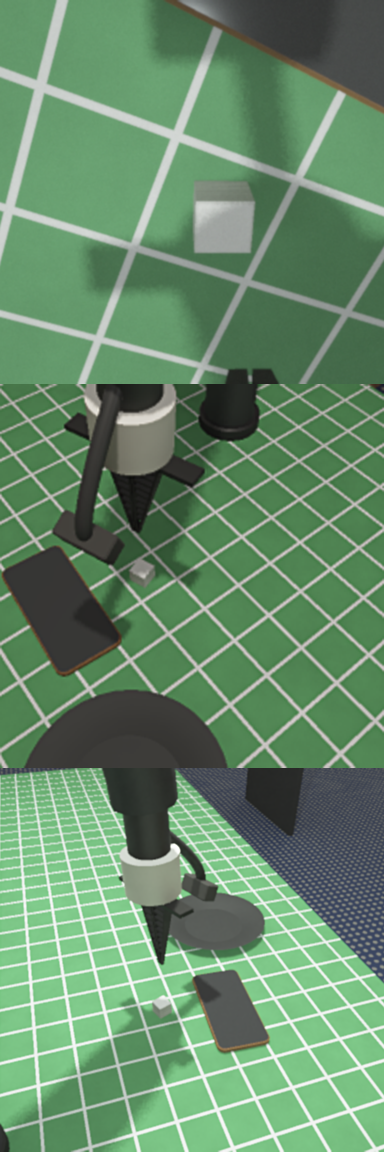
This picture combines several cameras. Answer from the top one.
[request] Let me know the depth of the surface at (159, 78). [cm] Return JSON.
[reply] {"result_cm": 16}
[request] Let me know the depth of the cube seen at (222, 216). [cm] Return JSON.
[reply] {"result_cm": 16}
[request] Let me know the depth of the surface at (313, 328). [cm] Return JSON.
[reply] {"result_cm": 21}
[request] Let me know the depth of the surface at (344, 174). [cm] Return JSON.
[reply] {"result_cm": 18}
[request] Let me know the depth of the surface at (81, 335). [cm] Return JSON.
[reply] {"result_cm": 21}
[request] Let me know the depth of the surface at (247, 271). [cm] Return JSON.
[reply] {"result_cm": 19}
